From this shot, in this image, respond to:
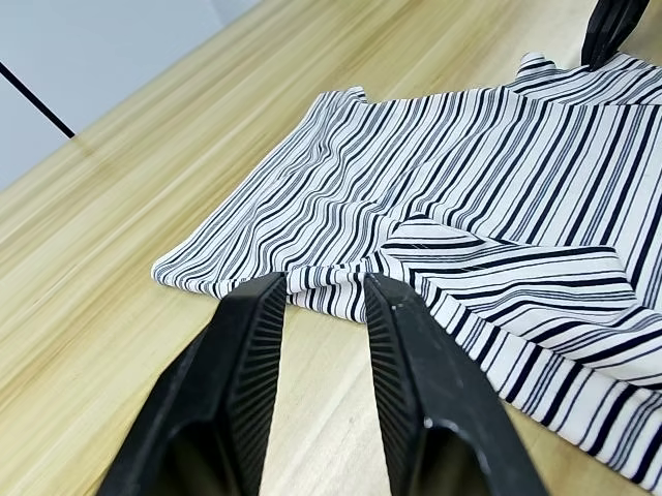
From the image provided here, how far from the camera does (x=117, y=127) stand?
63.0 cm

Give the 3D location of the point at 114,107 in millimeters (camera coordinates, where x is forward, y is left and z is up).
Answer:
(731, 512, 367)

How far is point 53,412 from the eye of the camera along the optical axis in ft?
0.799

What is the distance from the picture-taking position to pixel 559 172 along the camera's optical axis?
0.223 metres

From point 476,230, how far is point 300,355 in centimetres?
14.5

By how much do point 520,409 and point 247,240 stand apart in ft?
0.767

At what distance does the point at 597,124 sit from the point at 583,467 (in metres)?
0.237

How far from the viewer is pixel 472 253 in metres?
0.197

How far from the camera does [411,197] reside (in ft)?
0.835

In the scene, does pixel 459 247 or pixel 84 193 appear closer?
pixel 459 247

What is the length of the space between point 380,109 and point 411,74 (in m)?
0.084

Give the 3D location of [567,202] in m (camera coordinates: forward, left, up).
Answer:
(0.207, -0.155, 0.042)

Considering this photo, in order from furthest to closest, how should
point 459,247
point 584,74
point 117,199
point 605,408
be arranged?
point 117,199, point 584,74, point 459,247, point 605,408

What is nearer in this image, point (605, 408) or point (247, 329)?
point (247, 329)

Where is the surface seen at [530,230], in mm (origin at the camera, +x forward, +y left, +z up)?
(203, -127, 22)

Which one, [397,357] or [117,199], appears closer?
[397,357]

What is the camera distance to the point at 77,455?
0.215 meters

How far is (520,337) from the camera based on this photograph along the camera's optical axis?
0.541ft

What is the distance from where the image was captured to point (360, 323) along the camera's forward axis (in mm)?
205

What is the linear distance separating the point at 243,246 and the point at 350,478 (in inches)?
7.76

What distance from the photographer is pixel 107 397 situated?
23.6 cm

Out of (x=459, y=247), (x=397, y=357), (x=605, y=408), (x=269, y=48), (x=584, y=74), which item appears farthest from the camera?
(x=269, y=48)

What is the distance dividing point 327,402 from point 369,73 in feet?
1.345
